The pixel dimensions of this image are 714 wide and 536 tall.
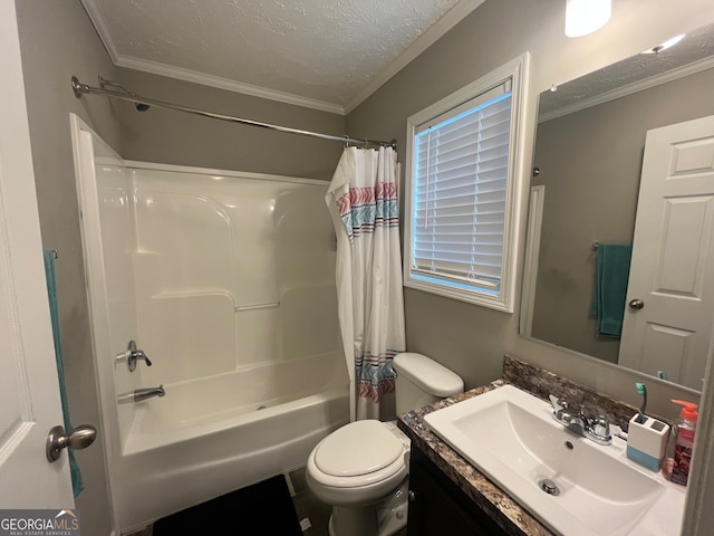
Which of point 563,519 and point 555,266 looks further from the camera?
point 555,266

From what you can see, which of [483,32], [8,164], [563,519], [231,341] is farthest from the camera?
[231,341]

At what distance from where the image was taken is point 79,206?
1.19 meters

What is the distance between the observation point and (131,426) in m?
1.55

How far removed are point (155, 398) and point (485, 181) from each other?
2.38m

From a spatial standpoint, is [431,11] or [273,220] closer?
[431,11]

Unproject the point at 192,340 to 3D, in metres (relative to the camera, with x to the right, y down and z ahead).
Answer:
(-1.20, 0.52, 2.09)

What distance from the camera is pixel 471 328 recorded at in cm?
137

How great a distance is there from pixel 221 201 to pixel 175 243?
0.44m

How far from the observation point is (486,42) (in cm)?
123

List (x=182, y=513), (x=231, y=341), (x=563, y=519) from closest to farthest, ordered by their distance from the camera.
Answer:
(x=563, y=519) → (x=182, y=513) → (x=231, y=341)

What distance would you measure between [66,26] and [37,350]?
4.35 feet

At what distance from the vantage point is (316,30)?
57.6 inches

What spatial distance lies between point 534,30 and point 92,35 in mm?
1971

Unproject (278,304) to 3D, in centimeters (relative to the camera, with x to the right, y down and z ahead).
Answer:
(-66, 30, 240)

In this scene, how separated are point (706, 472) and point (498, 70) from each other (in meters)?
1.36

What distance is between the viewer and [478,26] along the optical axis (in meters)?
1.26

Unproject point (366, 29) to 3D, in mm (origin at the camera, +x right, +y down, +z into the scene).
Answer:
(48, -1201, 1450)

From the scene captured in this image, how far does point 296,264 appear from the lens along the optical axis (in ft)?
8.02

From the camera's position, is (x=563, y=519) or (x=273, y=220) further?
(x=273, y=220)

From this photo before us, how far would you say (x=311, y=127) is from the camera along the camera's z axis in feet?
7.70

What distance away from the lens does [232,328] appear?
87.6 inches

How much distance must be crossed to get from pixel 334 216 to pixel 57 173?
115cm
